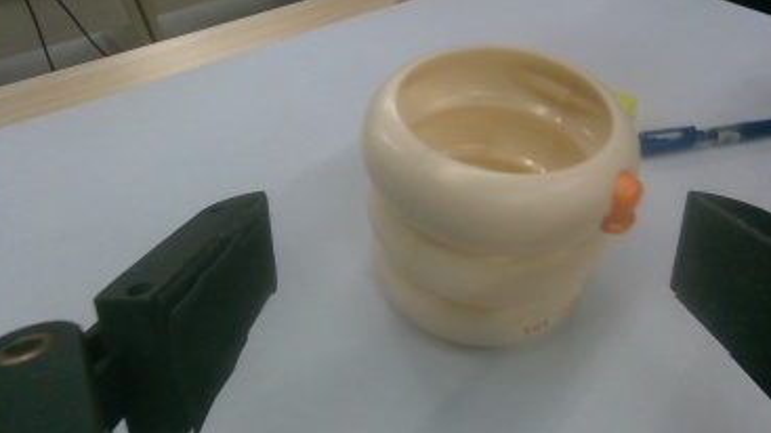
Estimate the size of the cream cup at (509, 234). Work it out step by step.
True size: about 12.4 cm
Edges: (490, 47), (520, 342)
Size in the image = sqrt((520 - 490)^2 + (342 - 47)^2) = 297 px
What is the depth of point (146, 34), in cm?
131.9
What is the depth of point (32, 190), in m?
0.254
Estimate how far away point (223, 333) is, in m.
0.074
